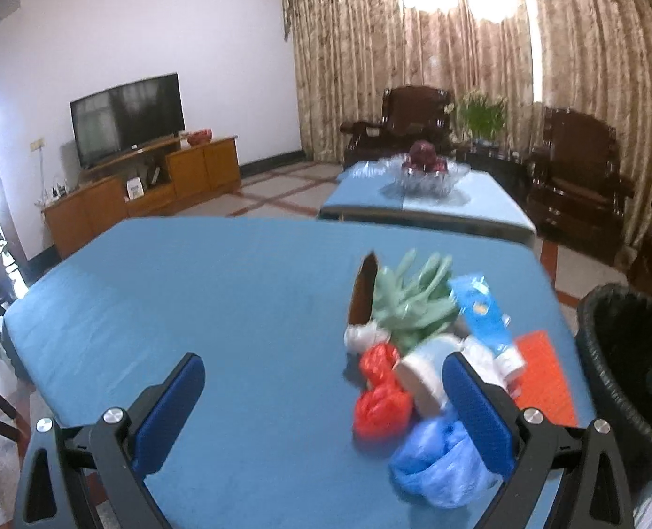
distance camera to the blue table at (182, 307):
41.6 cm
farther item, the red bag at (379, 401) vs the green rubber glove at (412, 293):
the green rubber glove
the television at (128, 117) camera distance:
197.2 cm
more distant: the blue bag at (440, 467) or the blue tube at (483, 312):
the blue tube
camera proximity pixel (355, 396) vs pixel (496, 151):
pixel (355, 396)
measured depth of pixel (341, 479):
19.4 cm
lens-to-pixel (349, 66) distance:
288.9 cm
